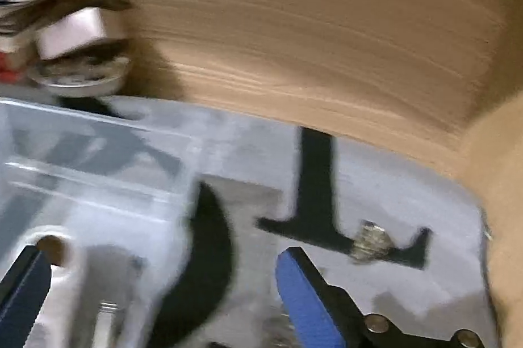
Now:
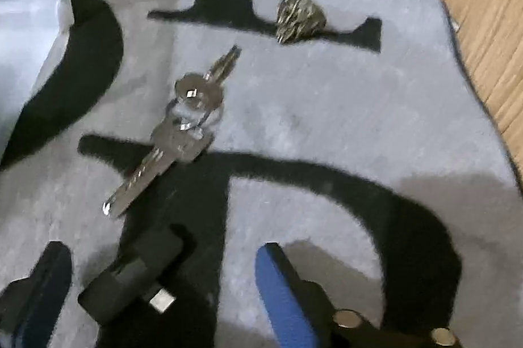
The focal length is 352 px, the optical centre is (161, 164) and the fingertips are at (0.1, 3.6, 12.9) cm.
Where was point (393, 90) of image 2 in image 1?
[430, 303]
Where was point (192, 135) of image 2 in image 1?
out of view
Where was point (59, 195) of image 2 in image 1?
out of view
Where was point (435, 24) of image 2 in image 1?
[473, 234]
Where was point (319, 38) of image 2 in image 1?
[383, 259]
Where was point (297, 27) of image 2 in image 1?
[369, 252]
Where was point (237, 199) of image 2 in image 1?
out of view
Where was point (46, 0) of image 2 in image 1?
[178, 199]
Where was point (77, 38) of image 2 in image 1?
[196, 235]
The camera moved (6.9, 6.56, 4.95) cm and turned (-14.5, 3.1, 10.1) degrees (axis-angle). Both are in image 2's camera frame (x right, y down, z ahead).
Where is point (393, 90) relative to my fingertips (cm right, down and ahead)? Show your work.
Same point in image 1: (430, 303)
Lens distortion: too large to triangulate
Estimated depth ≈ 17.8 cm
Right of the camera ≈ 14.3 cm
Down from the camera ≈ -4.5 cm
Offset = (right, down, depth) - fingertips = (14.3, -4.5, 17.8) - (0.1, 3.6, 12.9) = (14.2, -8.1, 4.9) cm
Would closing now pinch that exact spot? no
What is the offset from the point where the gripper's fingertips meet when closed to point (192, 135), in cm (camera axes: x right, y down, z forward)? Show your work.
Same point in image 1: out of view, so can't triangulate
Estimated depth ≈ 16.4 cm
Right of the camera = (x - centre x) × depth / focal length = (192 - 161) × 16.4 / 352 = 1.4 cm
Down from the camera = (y - centre y) × depth / focal length = (135 - 164) × 16.4 / 352 = -1.4 cm
Offset = (right, down, depth) - fingertips = (1.4, -1.4, 16.4) - (0.1, 3.6, 12.9) = (1.3, -5.0, 3.5) cm
Would closing now pinch that exact spot? no
